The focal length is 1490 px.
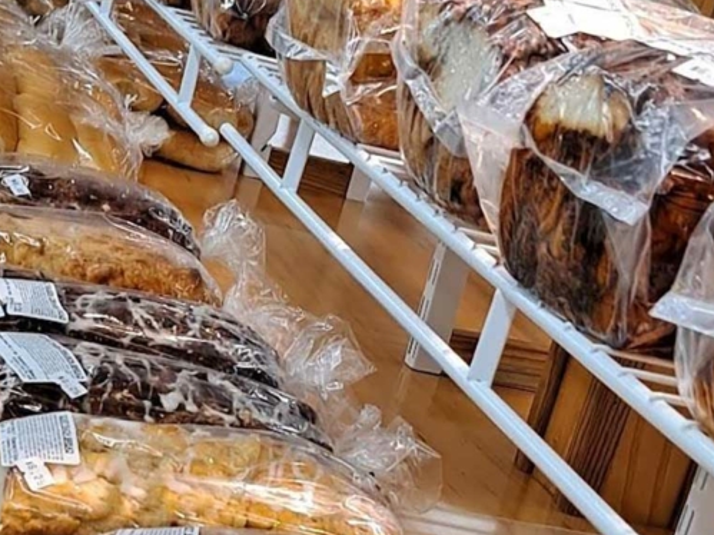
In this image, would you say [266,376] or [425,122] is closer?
[425,122]

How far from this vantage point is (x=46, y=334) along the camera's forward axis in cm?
116

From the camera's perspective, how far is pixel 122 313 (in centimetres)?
122

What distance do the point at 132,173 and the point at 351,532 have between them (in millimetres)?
966

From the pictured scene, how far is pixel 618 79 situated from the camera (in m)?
0.80

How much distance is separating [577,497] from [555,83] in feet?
0.78

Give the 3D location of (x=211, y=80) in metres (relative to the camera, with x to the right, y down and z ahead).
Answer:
(-0.23, -0.29, 2.30)

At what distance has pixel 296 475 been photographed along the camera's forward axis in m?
1.04

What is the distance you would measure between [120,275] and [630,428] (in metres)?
0.50

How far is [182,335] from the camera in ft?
4.03

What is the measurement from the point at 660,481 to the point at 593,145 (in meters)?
0.72

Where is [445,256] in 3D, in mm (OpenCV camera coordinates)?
(104, -12, 1770)

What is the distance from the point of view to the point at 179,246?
1500 millimetres

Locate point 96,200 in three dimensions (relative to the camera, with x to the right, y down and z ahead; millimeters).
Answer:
(-272, -70, 1551)

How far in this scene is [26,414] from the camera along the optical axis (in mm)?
1035

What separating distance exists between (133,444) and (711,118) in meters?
0.44

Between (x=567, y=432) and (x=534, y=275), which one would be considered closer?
(x=534, y=275)

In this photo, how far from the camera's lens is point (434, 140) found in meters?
1.00

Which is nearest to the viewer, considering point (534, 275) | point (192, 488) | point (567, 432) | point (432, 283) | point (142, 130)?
point (534, 275)

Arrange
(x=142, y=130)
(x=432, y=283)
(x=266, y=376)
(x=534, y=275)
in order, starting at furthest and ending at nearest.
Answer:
(x=142, y=130)
(x=432, y=283)
(x=266, y=376)
(x=534, y=275)

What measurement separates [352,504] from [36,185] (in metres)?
0.65

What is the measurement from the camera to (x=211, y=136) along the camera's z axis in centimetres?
135

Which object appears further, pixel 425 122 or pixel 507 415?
pixel 425 122
